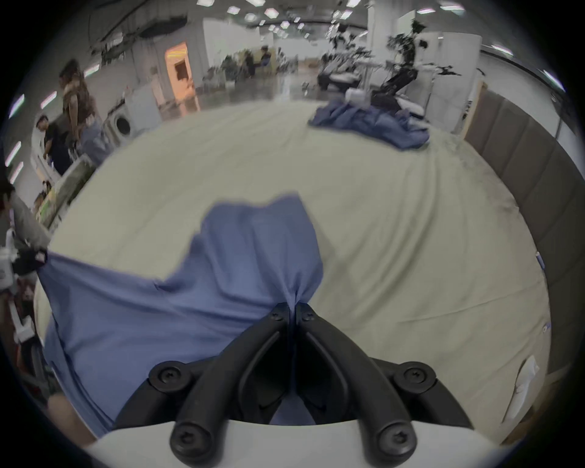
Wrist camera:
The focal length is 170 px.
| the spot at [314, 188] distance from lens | 25.3 centimetres. |
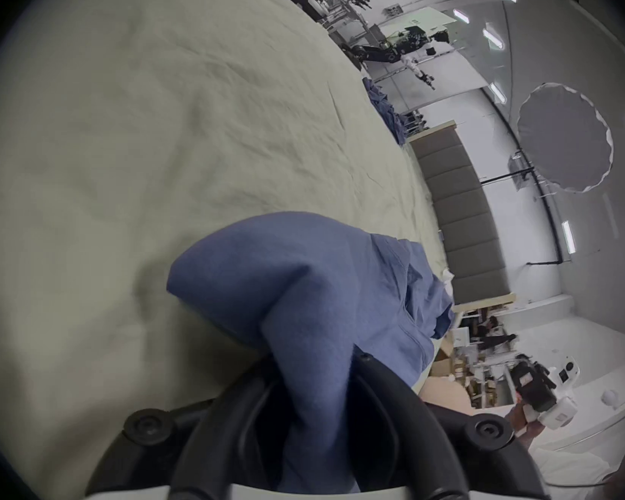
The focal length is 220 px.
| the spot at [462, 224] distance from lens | 104.2 centimetres. |
